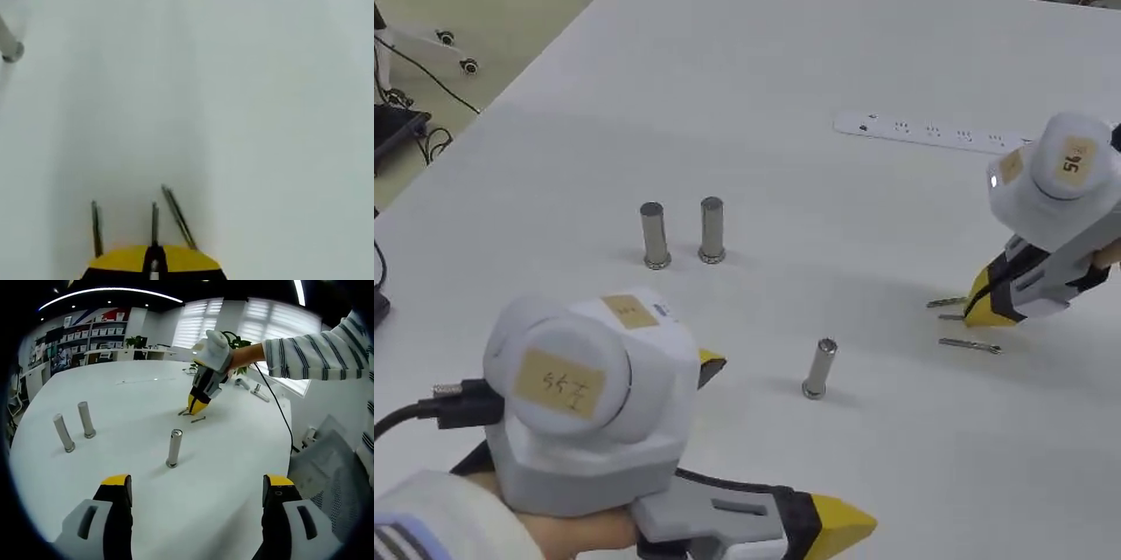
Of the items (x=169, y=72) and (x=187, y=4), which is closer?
(x=169, y=72)

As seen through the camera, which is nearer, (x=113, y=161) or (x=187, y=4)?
(x=113, y=161)

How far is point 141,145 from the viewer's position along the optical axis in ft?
0.439

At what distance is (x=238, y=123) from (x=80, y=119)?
0.097 metres

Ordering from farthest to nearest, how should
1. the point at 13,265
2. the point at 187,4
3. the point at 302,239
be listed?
the point at 187,4, the point at 302,239, the point at 13,265

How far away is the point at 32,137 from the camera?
0.399ft

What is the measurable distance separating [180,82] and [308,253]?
145mm

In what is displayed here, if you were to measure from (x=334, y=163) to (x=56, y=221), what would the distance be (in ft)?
0.637

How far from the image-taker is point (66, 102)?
5.18 inches

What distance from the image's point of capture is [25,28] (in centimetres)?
14.0

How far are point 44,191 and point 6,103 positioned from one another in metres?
0.067

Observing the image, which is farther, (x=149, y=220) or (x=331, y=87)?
(x=331, y=87)

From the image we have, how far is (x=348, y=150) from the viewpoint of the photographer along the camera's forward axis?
0.165m

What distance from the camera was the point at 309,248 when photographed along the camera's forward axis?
0.451ft

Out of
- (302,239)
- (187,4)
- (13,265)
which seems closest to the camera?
(13,265)

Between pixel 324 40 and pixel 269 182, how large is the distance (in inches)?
6.40

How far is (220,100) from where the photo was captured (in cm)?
15.1

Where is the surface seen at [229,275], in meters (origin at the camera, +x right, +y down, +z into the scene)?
(0.028, 0.080, 0.124)

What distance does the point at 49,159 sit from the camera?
0.121 metres

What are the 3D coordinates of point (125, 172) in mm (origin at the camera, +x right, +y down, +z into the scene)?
(-34, 18, 128)

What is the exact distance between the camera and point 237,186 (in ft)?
0.454

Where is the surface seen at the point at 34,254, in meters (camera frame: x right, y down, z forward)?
(-0.084, 0.067, 0.104)

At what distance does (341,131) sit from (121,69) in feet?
0.580
